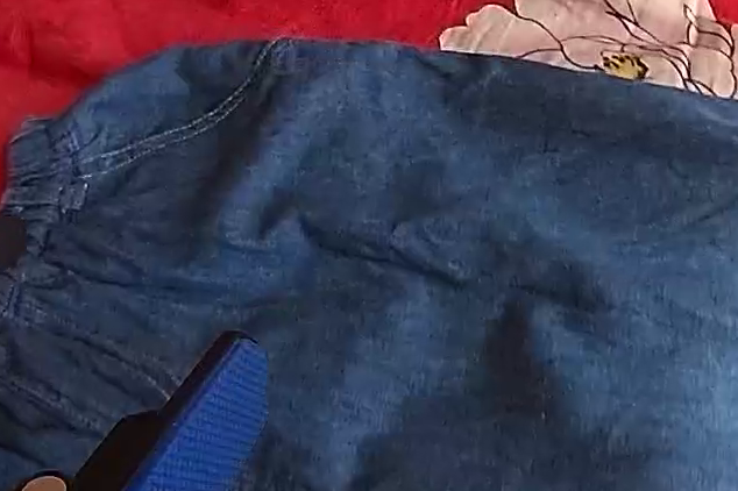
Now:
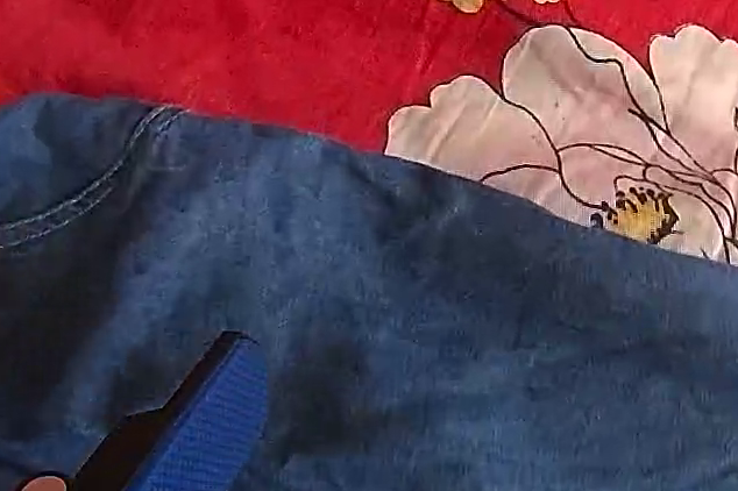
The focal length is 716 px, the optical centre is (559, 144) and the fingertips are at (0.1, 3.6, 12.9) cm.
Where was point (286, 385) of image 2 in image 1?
[387, 189]
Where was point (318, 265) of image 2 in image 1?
[403, 121]
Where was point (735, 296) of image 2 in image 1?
[692, 101]
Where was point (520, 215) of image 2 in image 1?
[540, 70]
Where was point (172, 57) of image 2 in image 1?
[273, 18]
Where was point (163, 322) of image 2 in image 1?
[297, 165]
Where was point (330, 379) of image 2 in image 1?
[419, 181]
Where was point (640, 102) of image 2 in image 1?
[613, 5]
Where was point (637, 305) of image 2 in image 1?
[623, 109]
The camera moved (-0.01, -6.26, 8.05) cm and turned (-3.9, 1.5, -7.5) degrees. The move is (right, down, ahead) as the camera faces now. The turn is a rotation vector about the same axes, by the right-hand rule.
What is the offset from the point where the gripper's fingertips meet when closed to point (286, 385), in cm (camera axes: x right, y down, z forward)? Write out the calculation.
In image 1: (387, 189)
Lens distortion: too large to triangulate
Depth by eye ≈ 14.7 cm
Right of the camera ≈ -6.2 cm
Down from the camera ≈ 5.5 cm
From the fingertips = (right, down, depth) - fingertips = (-6.2, 5.5, 14.7) - (0.1, 3.6, 12.9) = (-6.3, 1.9, 1.8) cm
Would closing now pinch that exact spot? no
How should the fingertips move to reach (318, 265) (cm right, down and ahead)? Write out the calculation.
In image 1: (403, 121)
Lens distortion: small
Without the rotation = (403, 121) rotated by (3.9, -1.5, 7.5) degrees = (390, 50)
Shift in y = 50 - 265 = -215 px
Pixels from centre = 50 - 144 = -94 px
Depth = (focal length * move down - pixels from centre * move ahead) / shift = (716 * (-6.26) - (-94) * 8.05) / (-215) = (-4482.16 - (-756.7)) / (-215) = -3725.46 / (-215) = 17.3 cm
Right of the camera ≈ -6.1 cm
Down from the camera ≈ 3.1 cm
From the fingertips = (right, down, depth) - fingertips = (-6.1, 3.1, 17.3) - (0.1, 3.6, 12.9) = (-6.2, -0.5, 4.4) cm
Would closing now pinch that exact spot? no
